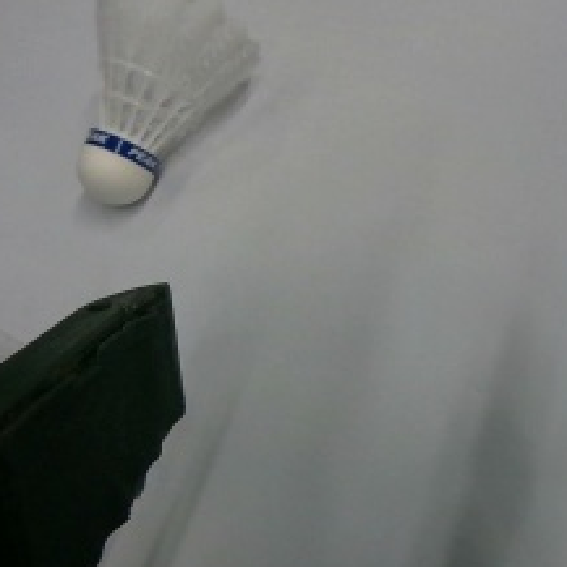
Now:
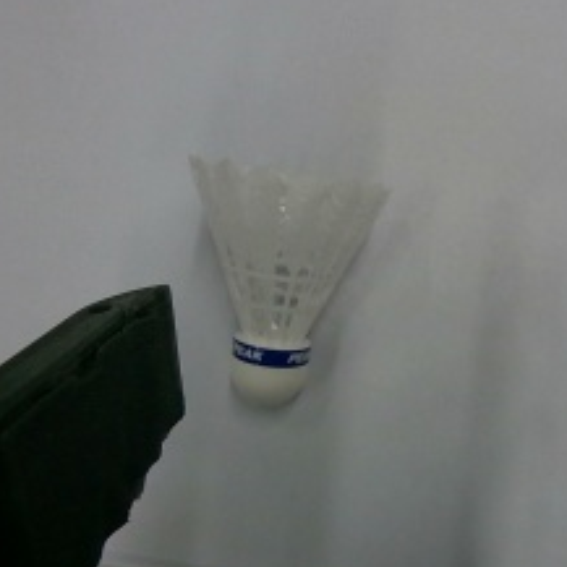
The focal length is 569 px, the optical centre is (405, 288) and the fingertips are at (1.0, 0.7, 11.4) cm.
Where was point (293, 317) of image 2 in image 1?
[156, 120]
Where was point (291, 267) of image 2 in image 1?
[173, 71]
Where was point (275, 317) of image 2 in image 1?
[140, 114]
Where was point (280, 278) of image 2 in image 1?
[161, 77]
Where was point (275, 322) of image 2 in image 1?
[137, 118]
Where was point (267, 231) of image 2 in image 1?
[163, 28]
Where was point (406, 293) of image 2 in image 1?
[260, 152]
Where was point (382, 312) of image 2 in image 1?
[236, 162]
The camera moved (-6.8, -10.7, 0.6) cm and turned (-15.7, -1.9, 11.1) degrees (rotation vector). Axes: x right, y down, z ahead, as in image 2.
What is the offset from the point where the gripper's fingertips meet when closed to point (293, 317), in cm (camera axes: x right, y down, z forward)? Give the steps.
In image 1: (156, 120)
Lens distortion: small
Without the rotation = (156, 120) rotated by (15.7, 1.9, -11.1) degrees = (104, -6)
Disparity in y = -6 - 317 = -323 px
Pixels from centre = -6 - 288 = -294 px
Depth = (focal length × move down - pixels from centre × move ahead) / disparity = (569 × (-10.7) - (-294) × 0.6) / (-323) = (-6088.3 - (-176.4)) / (-323) = -5911.9 / (-323) = 18.3 cm
Right of the camera = (x - centre x) × depth / focal length = (293 - 405) × 18.3 / 569 = -3.6 cm
Down from the camera = (y - centre y) × depth / focal length = (317 - 288) × 18.3 / 569 = 0.9 cm
Offset = (right, down, depth) - fingertips = (-3.6, 0.9, 18.3) - (1.0, 0.7, 11.4) = (-4.6, 0.2, 6.9) cm
Is that point where the fingertips would close? no
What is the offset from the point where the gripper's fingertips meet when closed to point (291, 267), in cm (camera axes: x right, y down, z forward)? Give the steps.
In image 1: (173, 71)
Lens distortion: small
Without the rotation = (173, 71) rotated by (15.7, 1.9, -11.1) degrees = (104, -70)
Disparity in y = -70 - 267 = -337 px
Pixels from centre = -70 - 288 = -358 px
Depth = (focal length × move down - pixels from centre × move ahead) / disparity = (569 × (-10.7) - (-358) × 0.6) / (-337) = (-6088.3 - (-214.8)) / (-337) = -5873.5 / (-337) = 17.4 cm
Right of the camera = (x - centre x) × depth / focal length = (291 - 405) × 17.4 / 569 = -3.5 cm
Down from the camera = (y - centre y) × depth / focal length = (267 - 288) × 17.4 / 569 = -0.6 cm
Offset = (right, down, depth) - fingertips = (-3.5, -0.6, 17.4) - (1.0, 0.7, 11.4) = (-4.5, -1.3, 6.0) cm
Is that point where the fingertips would close? no
